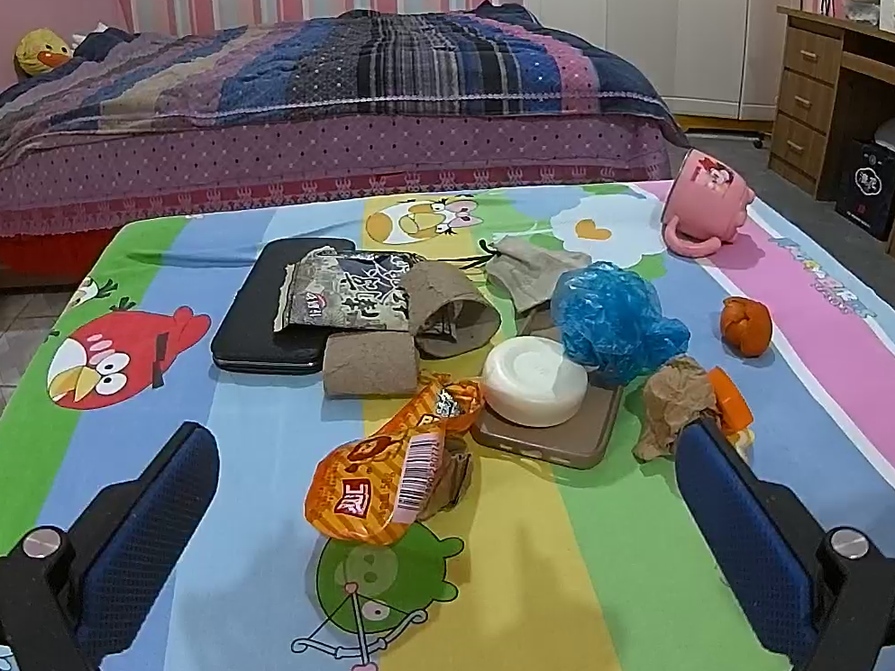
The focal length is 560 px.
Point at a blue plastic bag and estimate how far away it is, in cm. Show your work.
Location: (616, 330)
Opposite edges: (569, 358), (653, 288)
Span in the image = √((653 - 569)² + (358 - 288)²) = 109 px
Real span ≈ 6.1 cm
Depth = focal length × real span / span in the image = 560 × 6.1 / 109 = 31.3 cm
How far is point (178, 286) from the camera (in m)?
0.432
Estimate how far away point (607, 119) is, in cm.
115.1
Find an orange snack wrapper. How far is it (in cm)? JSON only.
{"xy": [370, 488], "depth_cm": 21.6}
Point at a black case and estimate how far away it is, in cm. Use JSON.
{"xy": [245, 342], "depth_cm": 34.4}
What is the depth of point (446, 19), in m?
2.051
